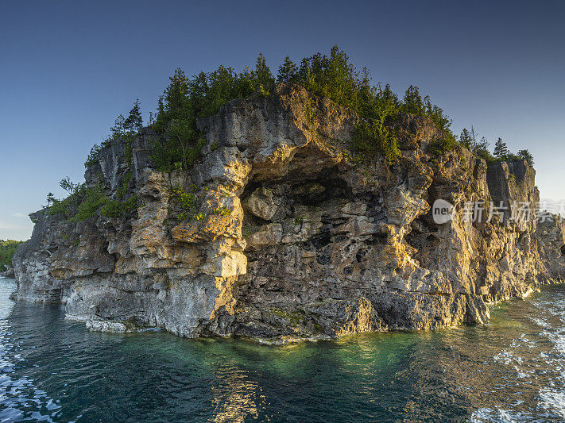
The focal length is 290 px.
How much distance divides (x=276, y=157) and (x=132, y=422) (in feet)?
56.1

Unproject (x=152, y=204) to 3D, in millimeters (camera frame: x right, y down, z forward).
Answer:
(-9921, -564, 22325)

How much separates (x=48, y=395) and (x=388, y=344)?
18793 mm

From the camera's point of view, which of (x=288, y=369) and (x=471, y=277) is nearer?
(x=288, y=369)

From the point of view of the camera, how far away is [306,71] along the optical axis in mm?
25875

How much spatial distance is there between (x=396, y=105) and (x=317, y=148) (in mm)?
12391

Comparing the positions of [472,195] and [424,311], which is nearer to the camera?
[424,311]

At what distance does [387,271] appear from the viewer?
23717 mm

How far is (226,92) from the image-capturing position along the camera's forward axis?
2334 centimetres

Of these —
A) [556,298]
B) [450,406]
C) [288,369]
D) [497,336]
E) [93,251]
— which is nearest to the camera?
[450,406]

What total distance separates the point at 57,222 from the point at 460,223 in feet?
155

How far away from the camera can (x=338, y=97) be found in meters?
24.8

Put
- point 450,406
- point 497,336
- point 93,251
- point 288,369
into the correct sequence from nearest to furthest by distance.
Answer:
point 450,406 → point 288,369 → point 497,336 → point 93,251

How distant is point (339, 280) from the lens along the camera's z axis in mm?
24040

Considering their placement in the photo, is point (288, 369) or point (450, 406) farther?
point (288, 369)

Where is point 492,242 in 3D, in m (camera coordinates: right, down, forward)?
(26.54, 3.89, 35.44)

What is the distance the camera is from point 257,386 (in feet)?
45.7

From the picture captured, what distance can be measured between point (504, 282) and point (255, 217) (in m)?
35.0

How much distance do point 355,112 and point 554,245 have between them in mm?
55763

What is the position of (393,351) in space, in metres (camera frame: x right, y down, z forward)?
(7.06, 8.90, 17.96)

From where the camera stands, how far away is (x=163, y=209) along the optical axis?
71.8 ft

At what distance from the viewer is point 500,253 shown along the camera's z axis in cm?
3874

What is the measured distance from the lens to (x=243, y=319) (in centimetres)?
2148
